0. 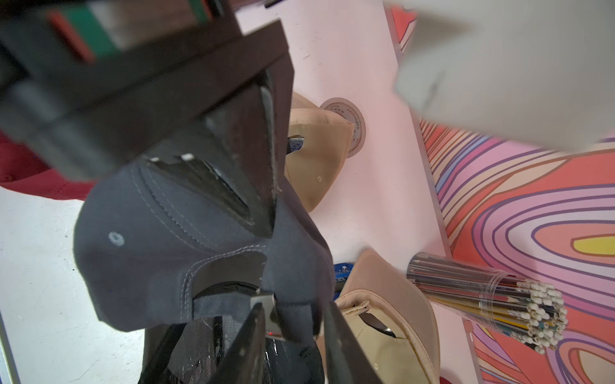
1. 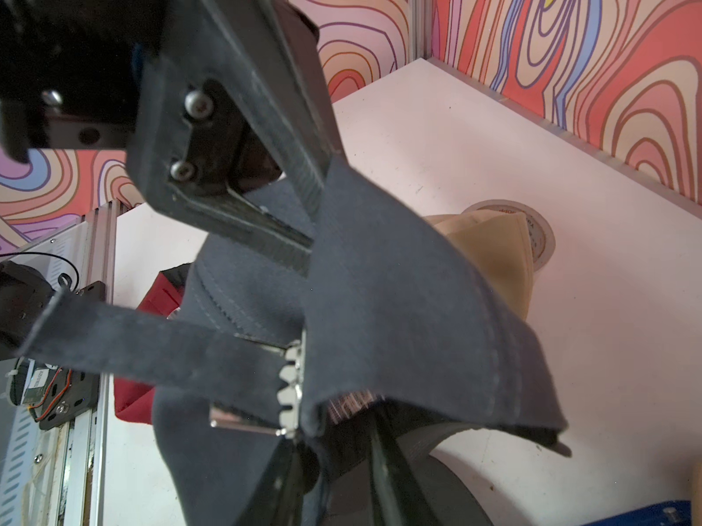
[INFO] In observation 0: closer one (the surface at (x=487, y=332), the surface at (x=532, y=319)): the surface at (x=532, y=319)
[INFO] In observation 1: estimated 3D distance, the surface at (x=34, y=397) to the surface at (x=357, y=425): 512 millimetres
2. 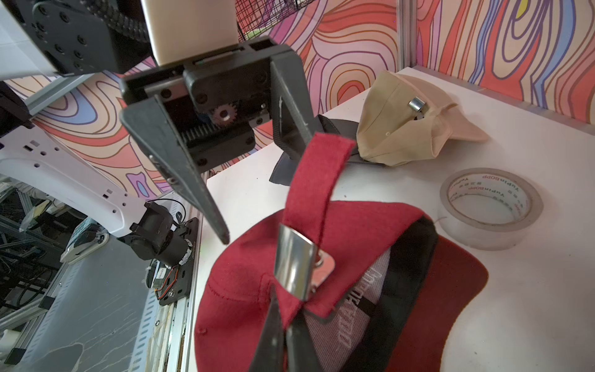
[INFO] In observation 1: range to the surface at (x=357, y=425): 83 millimetres
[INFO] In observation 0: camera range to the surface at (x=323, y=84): 412 millimetres
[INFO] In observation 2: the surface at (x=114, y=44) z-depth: 172 millimetres
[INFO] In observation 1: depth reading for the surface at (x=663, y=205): 363 millimetres
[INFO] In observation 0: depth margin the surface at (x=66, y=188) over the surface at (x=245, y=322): 121 millimetres
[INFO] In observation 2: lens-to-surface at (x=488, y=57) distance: 436 millimetres
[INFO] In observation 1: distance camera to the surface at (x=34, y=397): 362 millimetres
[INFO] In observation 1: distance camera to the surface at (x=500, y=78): 535 millimetres
